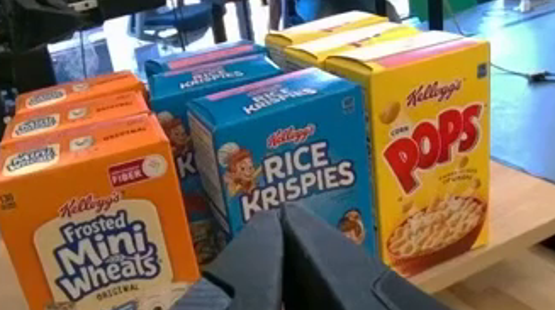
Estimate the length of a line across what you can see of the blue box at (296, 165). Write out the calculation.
True size ≈ 7.7 cm
Edge pixels: (201, 174), (366, 160)
Size in pixels = √((366 - 201)² + (174 - 160)²) = 166 px
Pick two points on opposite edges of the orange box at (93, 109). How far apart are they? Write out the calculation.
True size ≈ 6.7 cm
Edge pixels: (5, 131), (142, 98)
Size in pixels = √((142 - 5)² + (131 - 98)²) = 141 px
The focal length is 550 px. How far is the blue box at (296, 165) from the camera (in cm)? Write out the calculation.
Depth = focal length · true size / size in pixels = 550 · 7.7 / 166 = 25.5 cm
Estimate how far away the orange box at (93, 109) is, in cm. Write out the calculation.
Depth = focal length · true size / size in pixels = 550 · 6.7 / 141 = 26.1 cm
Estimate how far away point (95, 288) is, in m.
0.230
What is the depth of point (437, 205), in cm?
29.3
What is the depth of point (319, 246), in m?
0.084
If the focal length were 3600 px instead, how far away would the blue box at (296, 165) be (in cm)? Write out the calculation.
Depth = focal length · true size / size in pixels = 3600 · 7.7 / 166 = 167.0 cm
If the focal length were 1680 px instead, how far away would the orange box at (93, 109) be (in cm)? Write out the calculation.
Depth = focal length · true size / size in pixels = 1680 · 6.7 / 141 = 79.8 cm
